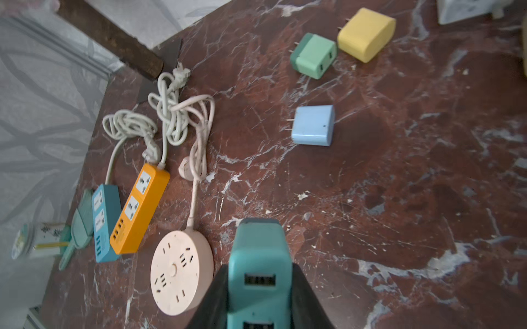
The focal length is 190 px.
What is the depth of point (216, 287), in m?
0.07
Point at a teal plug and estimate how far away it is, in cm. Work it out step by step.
Pixel: (313, 55)
Endpoints: (297, 45), (329, 65)
Size in pixels = sqrt((329 - 297)^2 + (65 - 45)^2) = 38 px
Physical size ≈ 5.1 cm
Depth = focal length * physical size / size in pixels = 190 * 5.1 / 38 = 25.5 cm
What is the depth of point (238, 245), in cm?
8.0
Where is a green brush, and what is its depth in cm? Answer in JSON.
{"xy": [83, 216], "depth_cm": 47.9}
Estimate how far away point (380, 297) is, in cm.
17.3
